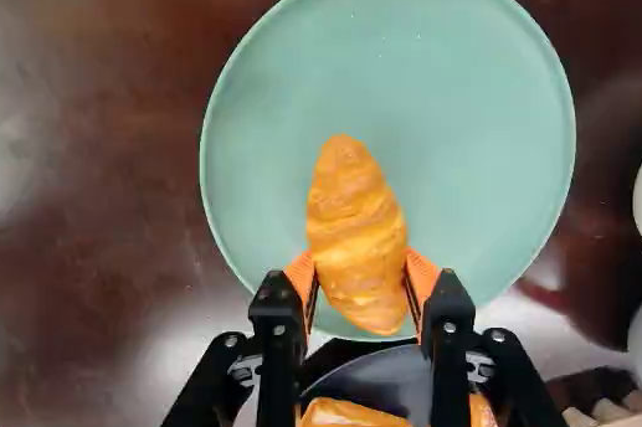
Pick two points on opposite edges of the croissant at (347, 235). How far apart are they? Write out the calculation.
True size ≈ 5.8 cm
Edge pixels: (307, 235), (406, 235)
Apparent size = 406 − 307 = 99 px
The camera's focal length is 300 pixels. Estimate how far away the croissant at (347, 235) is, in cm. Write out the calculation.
Depth = focal length × true size ÷ apparent size = 300 × 5.8 ÷ 99 = 17.6 cm
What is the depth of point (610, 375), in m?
0.339
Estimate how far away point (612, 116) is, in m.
0.224
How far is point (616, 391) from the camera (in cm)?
35.2
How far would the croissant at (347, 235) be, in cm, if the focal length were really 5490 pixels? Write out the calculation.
Depth = focal length × true size ÷ apparent size = 5490 × 5.8 ÷ 99 = 321.6 cm
